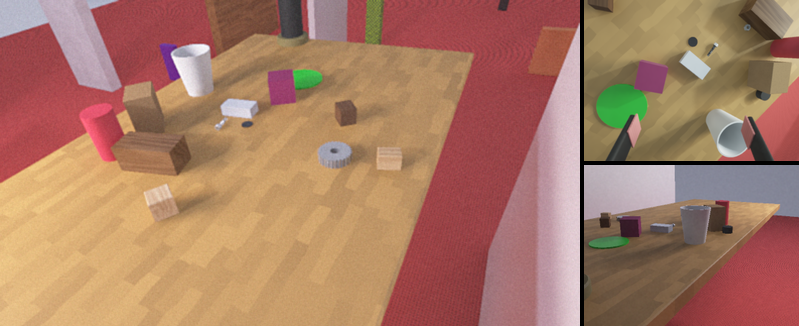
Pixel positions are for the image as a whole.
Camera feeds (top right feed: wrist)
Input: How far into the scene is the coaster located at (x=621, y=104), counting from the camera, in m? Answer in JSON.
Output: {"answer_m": 0.297}
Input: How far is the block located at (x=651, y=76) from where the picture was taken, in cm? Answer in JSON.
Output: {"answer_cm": 25.5}
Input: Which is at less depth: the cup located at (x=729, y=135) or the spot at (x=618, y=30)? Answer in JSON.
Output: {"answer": "spot at (x=618, y=30)"}
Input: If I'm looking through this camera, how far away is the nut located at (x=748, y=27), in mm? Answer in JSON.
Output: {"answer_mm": 338}
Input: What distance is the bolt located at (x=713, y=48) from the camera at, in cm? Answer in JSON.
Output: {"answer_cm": 32.0}
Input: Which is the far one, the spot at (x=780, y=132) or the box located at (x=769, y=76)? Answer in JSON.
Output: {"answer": "spot at (x=780, y=132)"}
